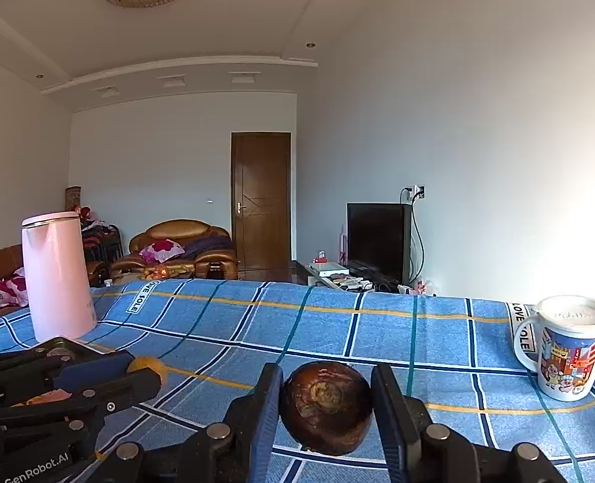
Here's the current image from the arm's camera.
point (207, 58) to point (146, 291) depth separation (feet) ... 8.9
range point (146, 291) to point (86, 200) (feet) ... 14.5
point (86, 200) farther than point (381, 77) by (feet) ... 5.9
